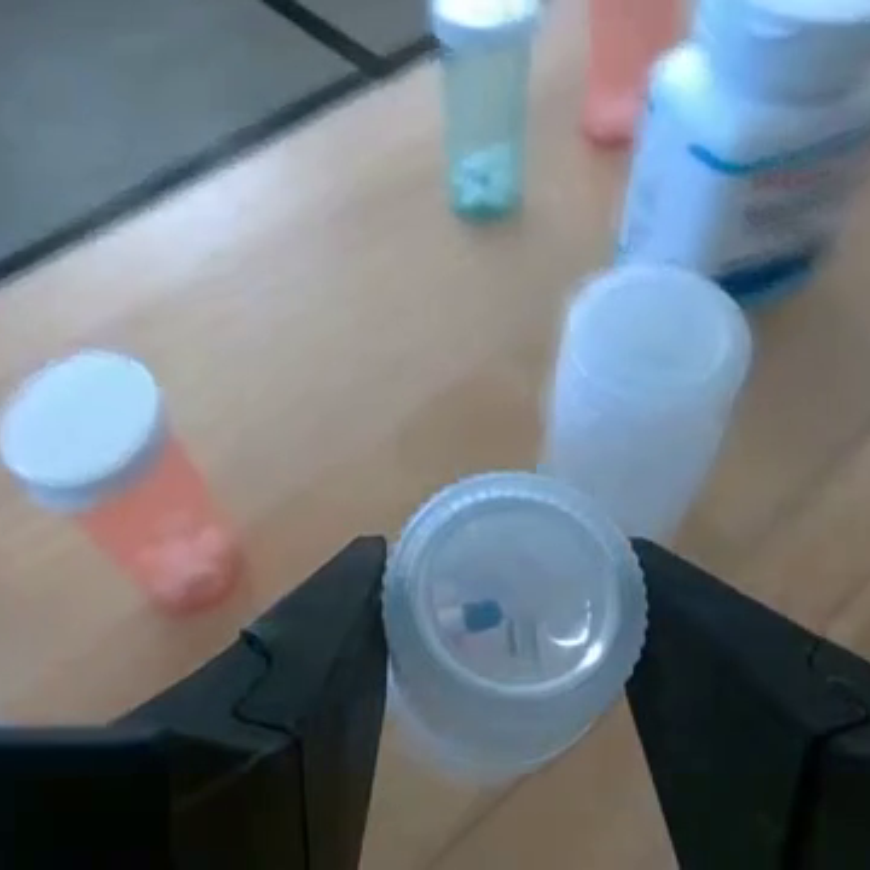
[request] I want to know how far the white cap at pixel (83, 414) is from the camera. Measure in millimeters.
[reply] 128 mm
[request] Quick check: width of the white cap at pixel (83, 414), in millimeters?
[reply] 26 mm
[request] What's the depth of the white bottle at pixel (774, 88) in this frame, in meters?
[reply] 0.156 m
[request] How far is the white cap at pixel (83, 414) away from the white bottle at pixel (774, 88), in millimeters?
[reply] 145 mm
